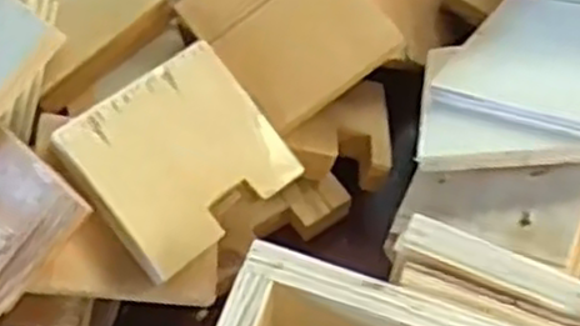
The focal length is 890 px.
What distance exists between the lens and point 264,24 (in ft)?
1.510

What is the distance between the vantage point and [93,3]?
1.560 feet

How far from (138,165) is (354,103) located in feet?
0.471

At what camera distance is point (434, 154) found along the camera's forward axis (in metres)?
0.443

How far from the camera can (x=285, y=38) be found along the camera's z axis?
0.458 meters

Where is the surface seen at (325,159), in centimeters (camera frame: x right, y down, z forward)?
(1.9, -0.2, 47.1)

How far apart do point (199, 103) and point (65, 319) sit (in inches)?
4.66

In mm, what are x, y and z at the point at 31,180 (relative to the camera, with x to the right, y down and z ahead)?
(-115, 8, 398)

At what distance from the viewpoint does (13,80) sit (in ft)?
1.325

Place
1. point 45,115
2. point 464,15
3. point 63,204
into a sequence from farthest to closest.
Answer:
point 464,15 → point 45,115 → point 63,204

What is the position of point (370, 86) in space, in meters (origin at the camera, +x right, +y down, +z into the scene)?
(0.046, -0.044, 0.513)

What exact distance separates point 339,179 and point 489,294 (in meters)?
0.130

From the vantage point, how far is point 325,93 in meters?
0.454

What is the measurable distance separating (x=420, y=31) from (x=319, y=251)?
0.137 m

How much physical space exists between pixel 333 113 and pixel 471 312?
0.147 metres

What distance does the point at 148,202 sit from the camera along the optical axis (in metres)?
0.410

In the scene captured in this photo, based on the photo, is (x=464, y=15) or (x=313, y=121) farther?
(x=464, y=15)

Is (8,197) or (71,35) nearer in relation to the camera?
(8,197)

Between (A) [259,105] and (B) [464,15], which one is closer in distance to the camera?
(A) [259,105]

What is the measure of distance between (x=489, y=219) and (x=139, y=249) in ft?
0.552

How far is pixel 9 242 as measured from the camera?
39.3cm

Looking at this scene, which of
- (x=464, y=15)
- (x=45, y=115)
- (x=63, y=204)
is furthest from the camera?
(x=464, y=15)

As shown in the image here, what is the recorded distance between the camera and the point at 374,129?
0.491 m
